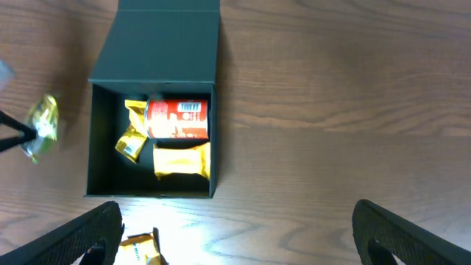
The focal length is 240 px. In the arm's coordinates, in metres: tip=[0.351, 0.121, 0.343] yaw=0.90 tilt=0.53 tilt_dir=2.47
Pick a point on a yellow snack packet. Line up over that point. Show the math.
Yellow snack packet: pixel (187, 161)
Going straight down, the gripper lands at: (234, 169)
Error right in the picture ≈ -0.080 m
Error up in the picture ≈ 0.016 m
Picture right, in the arm's axes = (cos(yaw), sin(yaw)) = (cos(0.90), sin(0.90)) = (0.622, 0.783)
Picture up, in the arm's axes = (-sin(yaw), cos(yaw)) = (-0.783, 0.622)
Move = error right * picture right + error up * picture up = -0.080 * (0.622, 0.783) + 0.016 * (-0.783, 0.622) = (-0.062, -0.053) m
New position = tip + move = (0.351, 0.121) + (-0.062, -0.053) = (0.289, 0.068) m
Length of the move = sqrt((-0.062)^2 + (-0.053)^2) = 0.082 m
Lined up before the move (within 0.02 m)? 0.082 >= 0.02, so no
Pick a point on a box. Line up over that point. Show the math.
Box: pixel (156, 61)
Going straight down, the gripper lands at: (234, 169)
Error right in the picture ≈ -0.131 m
Error up in the picture ≈ 0.181 m
Picture right, in the arm's axes = (cos(yaw), sin(yaw)) = (cos(0.90), sin(0.90)) = (0.622, 0.783)
Picture up, in the arm's axes = (-sin(yaw), cos(yaw)) = (-0.783, 0.622)
Move = error right * picture right + error up * picture up = -0.131 * (0.622, 0.783) + 0.181 * (-0.783, 0.622) = (-0.223, 0.010) m
New position = tip + move = (0.351, 0.121) + (-0.223, 0.010) = (0.128, 0.131) m
Length of the move = sqrt((-0.223)^2 + 0.010^2) = 0.223 m
Lined up before the move (within 0.02 m)? 0.223 >= 0.02, so no
